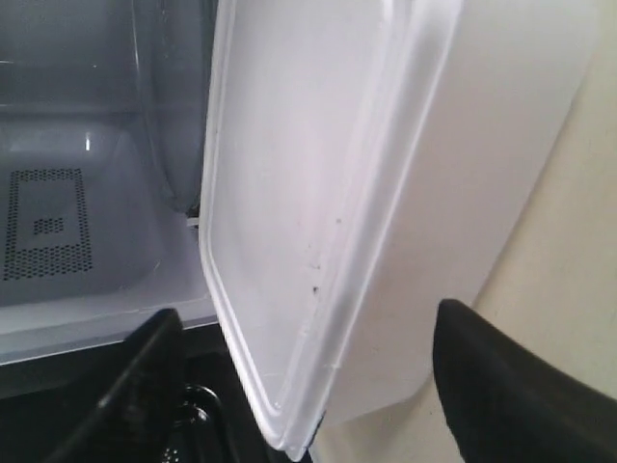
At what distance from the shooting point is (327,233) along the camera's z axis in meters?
0.136

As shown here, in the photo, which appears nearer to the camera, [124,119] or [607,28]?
[607,28]

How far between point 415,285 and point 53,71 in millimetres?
411

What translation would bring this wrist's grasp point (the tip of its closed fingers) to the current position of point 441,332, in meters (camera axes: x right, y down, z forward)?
(0.033, -0.003, -0.005)

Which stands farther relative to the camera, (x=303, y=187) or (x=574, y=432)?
(x=303, y=187)

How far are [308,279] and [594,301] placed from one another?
0.080m

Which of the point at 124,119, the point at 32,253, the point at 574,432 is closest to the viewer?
the point at 574,432

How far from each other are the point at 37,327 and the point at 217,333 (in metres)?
0.096

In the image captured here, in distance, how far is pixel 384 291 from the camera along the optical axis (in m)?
0.133

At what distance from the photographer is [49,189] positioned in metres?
0.391

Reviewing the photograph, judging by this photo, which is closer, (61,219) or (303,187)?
(303,187)

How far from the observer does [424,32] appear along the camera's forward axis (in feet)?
0.321

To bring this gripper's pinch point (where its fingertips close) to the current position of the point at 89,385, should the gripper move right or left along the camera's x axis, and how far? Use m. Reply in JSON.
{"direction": "left", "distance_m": 0.036}

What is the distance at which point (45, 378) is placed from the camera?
0.243m

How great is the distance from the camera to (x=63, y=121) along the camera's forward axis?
44.1cm

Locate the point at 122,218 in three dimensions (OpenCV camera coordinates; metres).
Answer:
(-0.146, 0.005, 0.380)

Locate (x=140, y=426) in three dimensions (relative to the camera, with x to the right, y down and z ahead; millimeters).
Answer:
(-34, 44, 98)

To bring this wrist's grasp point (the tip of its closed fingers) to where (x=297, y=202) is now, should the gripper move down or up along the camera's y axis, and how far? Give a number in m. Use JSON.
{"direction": "up", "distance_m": 0.035}

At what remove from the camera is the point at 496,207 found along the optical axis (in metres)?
0.143

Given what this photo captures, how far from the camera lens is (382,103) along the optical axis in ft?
0.358

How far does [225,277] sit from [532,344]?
5.49 inches

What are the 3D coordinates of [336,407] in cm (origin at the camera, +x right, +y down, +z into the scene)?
(1.0, 6.7, 16.4)

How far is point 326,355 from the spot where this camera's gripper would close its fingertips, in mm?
26

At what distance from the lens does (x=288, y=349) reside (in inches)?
6.59

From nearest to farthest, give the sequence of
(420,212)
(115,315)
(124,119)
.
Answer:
(420,212) → (115,315) → (124,119)

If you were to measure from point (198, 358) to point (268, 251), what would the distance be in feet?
0.462
